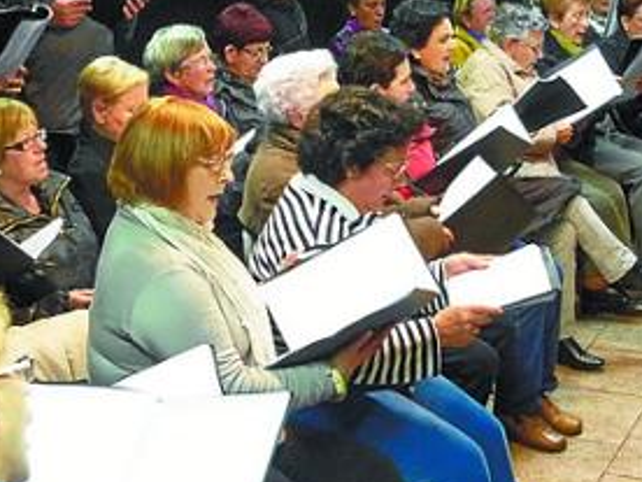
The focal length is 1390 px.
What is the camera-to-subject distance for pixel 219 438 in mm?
2116

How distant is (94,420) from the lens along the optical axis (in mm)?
2123

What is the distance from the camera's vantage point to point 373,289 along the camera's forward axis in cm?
264

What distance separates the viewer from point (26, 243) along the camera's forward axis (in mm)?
3300

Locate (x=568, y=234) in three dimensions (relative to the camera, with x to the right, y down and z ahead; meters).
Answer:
(0.93, -0.03, 5.30)

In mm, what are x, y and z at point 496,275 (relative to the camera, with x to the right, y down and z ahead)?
(416, 82, 3344)

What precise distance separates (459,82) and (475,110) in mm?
182

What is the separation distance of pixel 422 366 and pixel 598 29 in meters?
4.15

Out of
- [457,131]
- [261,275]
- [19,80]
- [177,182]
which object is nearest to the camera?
[177,182]

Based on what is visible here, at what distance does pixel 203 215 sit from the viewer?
277cm

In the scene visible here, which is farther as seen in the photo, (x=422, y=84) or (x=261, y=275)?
(x=422, y=84)

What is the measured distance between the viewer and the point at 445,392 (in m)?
3.34

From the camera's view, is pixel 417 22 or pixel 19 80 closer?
pixel 19 80

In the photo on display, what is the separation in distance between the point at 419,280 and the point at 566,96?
2259mm

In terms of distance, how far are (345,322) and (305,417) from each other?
1.54 ft

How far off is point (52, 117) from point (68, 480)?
2561 millimetres

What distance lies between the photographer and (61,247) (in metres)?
3.60

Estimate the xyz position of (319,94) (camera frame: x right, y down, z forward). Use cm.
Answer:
(0, -40, 383)

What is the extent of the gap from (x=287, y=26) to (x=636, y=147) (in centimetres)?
163

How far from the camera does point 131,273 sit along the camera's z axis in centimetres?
263

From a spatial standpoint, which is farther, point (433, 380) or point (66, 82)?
point (66, 82)

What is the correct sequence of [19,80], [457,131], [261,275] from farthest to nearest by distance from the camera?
[457,131] > [19,80] > [261,275]

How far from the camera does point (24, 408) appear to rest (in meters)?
1.72
